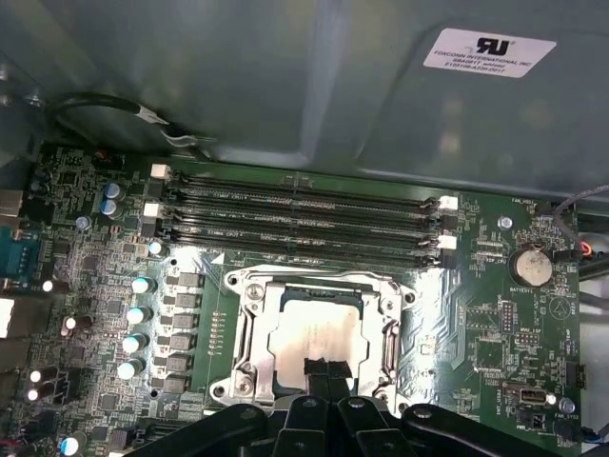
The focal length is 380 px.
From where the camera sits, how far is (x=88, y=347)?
0.631ft

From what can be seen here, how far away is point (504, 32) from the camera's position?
9.6 centimetres

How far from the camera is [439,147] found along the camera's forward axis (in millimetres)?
169

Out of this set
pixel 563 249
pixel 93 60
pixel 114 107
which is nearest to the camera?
pixel 93 60

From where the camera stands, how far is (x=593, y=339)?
22.2 centimetres

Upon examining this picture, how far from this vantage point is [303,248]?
0.204 meters

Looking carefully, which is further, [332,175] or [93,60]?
[332,175]

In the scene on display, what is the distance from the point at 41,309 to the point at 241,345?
0.102 meters

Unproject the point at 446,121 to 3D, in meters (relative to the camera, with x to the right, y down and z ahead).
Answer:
(0.055, -0.043, 0.144)

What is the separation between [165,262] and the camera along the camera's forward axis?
0.659 feet

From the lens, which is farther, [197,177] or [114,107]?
[197,177]

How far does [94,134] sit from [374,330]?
0.173 m

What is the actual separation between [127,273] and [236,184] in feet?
0.246

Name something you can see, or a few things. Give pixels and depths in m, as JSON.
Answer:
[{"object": "cpu", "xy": [314, 345], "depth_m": 0.191}, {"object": "motherboard", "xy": [495, 314], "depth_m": 0.206}]

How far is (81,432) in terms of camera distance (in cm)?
18.5

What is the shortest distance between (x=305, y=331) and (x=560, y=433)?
14.6 centimetres

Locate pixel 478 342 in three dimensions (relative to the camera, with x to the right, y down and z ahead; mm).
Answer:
(95, 59, 204)

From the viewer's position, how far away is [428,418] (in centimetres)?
10.7
